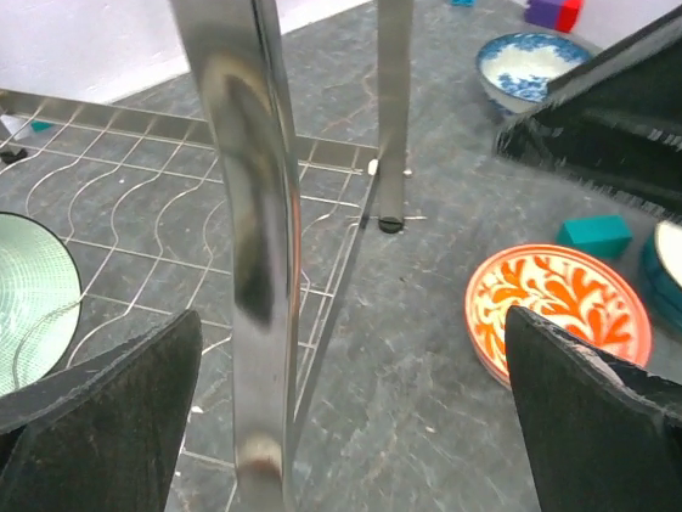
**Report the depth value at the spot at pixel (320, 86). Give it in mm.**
579 millimeters

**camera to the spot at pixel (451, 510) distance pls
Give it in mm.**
316 millimeters

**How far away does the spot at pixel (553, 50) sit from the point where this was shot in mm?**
526 millimeters

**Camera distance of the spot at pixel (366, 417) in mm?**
353 millimeters

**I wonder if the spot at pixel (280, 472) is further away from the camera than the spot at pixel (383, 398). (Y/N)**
N

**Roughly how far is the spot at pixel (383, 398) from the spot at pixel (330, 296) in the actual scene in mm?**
93 millimeters

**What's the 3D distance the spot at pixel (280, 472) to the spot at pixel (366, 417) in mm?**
171 millimeters

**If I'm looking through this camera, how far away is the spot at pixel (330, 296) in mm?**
414 millimeters

